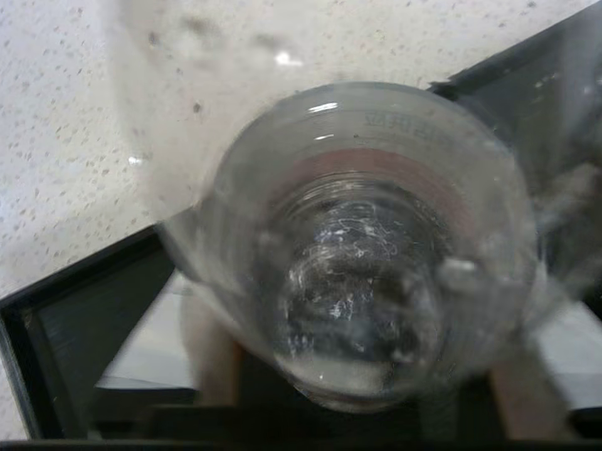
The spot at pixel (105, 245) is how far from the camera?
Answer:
21.2 centimeters
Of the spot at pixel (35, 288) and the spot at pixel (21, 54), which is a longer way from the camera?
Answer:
The spot at pixel (21, 54)
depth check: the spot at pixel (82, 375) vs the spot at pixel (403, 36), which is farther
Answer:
The spot at pixel (403, 36)
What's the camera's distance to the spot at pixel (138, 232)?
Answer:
20.5 centimeters
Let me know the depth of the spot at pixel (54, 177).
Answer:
22.4 centimeters
